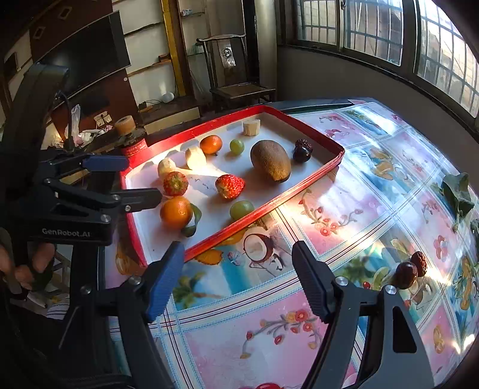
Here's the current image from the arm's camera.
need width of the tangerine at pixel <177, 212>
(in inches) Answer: Roughly 1.2in.
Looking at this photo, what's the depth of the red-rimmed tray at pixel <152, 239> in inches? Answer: Roughly 7.3in.
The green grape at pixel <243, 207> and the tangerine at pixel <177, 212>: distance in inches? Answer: Roughly 2.6in.
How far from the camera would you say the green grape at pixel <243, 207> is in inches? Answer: Roughly 7.3in.
